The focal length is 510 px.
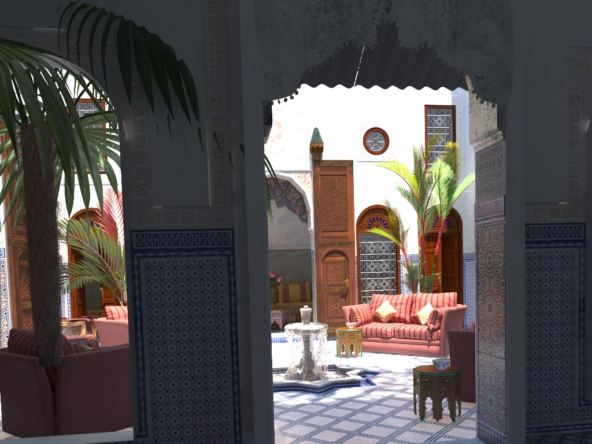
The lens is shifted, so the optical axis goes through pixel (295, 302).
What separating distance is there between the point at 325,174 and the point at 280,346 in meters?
2.46

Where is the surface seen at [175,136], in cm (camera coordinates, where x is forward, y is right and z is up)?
(232, -55, 76)

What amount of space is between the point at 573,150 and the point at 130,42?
2233mm

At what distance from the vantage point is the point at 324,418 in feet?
11.1

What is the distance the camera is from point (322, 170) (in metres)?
7.02

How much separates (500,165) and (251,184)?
1.15 meters

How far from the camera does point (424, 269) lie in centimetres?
650

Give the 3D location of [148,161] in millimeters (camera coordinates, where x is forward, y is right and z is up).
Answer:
(2317, -676, 645)

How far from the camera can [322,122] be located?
704 centimetres

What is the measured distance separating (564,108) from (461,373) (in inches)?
71.4

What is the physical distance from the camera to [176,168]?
233 cm

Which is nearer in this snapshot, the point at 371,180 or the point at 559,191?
the point at 559,191

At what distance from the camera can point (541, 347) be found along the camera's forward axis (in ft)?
8.67

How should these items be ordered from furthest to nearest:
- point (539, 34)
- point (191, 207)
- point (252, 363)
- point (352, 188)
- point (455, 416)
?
point (352, 188) > point (455, 416) > point (539, 34) > point (191, 207) > point (252, 363)

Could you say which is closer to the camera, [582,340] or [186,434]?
[186,434]

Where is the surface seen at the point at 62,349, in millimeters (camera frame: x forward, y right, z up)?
(2716, -1254, -255)

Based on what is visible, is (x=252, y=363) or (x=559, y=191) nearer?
(x=252, y=363)

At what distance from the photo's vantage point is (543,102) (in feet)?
8.41

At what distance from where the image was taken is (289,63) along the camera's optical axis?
2.10 metres

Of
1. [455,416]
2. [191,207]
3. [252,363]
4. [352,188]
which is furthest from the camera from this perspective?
[352,188]

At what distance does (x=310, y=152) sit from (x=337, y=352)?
9.54 ft

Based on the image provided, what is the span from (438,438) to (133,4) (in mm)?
2695

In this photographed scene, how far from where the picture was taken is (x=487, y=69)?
2.22 metres
